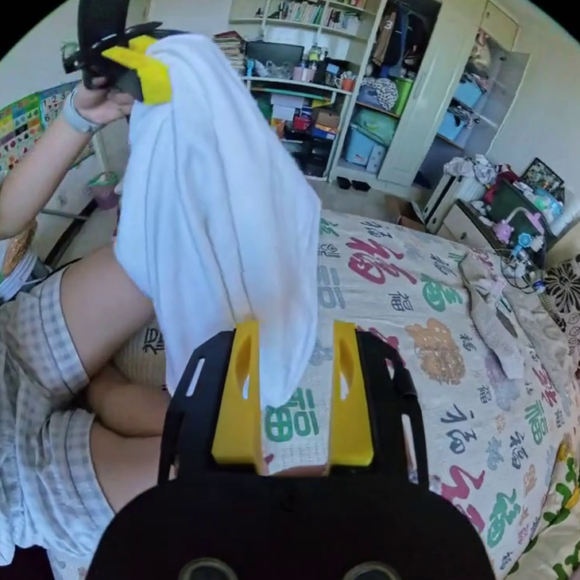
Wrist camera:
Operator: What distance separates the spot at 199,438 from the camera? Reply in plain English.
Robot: Somewhere near 5.6cm.
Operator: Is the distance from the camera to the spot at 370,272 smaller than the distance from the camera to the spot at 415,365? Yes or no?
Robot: No.
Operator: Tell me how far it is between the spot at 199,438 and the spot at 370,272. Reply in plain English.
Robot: Around 59.4cm, point to point.
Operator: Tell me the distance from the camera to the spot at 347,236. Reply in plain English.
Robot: I'd estimate 68.7cm.
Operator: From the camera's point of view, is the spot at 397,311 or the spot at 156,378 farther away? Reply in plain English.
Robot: I think the spot at 397,311.
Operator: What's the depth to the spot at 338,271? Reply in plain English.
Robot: Roughly 56.4cm.
